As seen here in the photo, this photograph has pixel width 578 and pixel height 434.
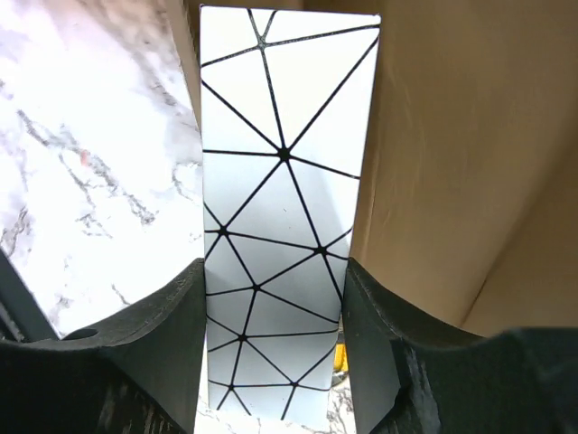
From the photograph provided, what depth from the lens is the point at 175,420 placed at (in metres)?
0.094

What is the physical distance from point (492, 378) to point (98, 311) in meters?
0.323

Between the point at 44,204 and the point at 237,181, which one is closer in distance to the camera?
the point at 237,181

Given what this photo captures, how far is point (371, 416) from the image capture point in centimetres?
9.3

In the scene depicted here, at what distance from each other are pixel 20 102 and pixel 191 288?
25.4cm

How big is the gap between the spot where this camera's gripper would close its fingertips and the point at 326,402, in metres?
0.063

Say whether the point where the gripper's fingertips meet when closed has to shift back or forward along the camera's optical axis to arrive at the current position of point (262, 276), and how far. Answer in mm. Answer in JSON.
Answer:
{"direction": "back", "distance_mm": 18}

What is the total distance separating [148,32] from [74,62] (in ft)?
0.197

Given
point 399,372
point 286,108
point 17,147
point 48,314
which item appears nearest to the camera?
point 399,372

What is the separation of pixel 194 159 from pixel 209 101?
182mm

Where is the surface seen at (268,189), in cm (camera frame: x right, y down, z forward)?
(-0.8, -1.0, 12.1)

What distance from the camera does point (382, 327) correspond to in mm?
80

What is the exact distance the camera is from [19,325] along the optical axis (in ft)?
0.967

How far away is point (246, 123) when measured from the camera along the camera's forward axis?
11.4 cm

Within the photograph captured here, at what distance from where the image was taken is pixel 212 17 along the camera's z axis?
0.104m

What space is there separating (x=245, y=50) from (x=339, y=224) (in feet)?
0.209

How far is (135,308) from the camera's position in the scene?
0.094 meters

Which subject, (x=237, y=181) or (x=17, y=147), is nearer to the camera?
(x=237, y=181)

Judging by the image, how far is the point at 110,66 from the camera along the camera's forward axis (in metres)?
0.267

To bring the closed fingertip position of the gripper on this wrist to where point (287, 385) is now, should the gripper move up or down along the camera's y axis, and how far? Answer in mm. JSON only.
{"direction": "down", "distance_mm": 50}

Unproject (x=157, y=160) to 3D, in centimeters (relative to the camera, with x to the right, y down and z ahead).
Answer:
(-10.7, -4.7, 28.3)

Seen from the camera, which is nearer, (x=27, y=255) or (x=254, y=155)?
(x=254, y=155)

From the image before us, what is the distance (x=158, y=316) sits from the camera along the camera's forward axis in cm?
8.9

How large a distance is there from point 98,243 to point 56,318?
2.97 inches

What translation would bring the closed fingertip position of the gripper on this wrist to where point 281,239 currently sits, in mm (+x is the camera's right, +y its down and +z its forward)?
(2, -12, -22)

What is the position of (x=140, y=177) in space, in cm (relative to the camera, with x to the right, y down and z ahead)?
(-12.1, -3.3, 28.4)

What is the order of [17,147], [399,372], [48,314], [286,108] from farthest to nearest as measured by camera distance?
[48,314]
[17,147]
[286,108]
[399,372]
